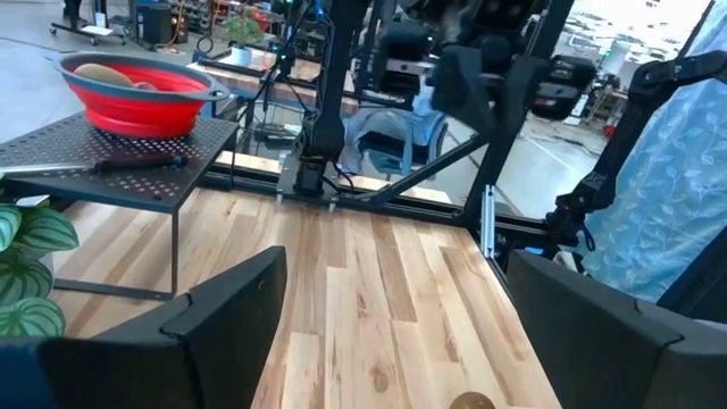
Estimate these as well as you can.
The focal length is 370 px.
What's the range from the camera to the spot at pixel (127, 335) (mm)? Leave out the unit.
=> 60
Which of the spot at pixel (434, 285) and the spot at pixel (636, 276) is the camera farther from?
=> spot at pixel (636, 276)
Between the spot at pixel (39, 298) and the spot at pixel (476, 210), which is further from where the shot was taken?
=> spot at pixel (476, 210)
